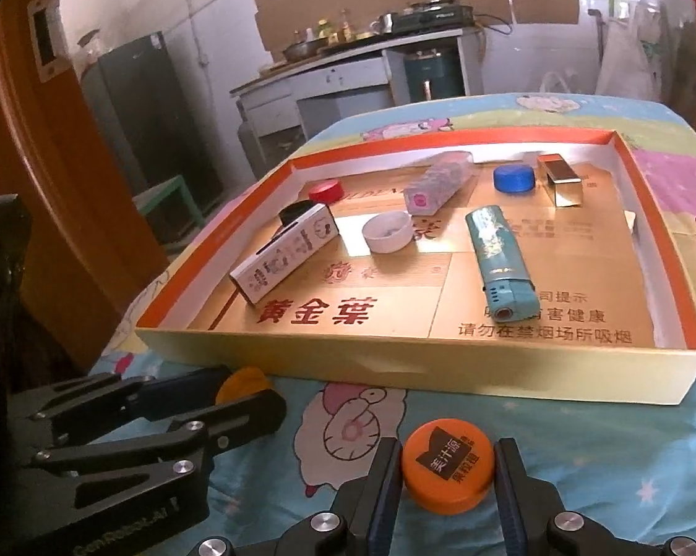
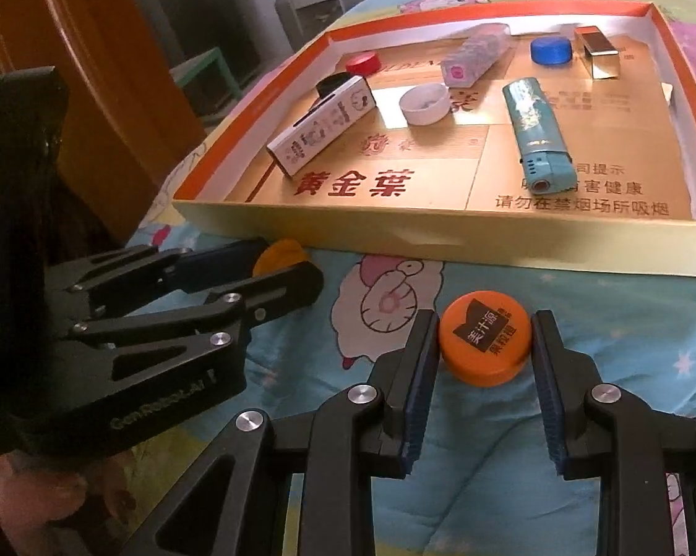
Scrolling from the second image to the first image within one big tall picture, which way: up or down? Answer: up
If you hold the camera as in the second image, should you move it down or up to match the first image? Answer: up
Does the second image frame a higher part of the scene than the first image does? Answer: no
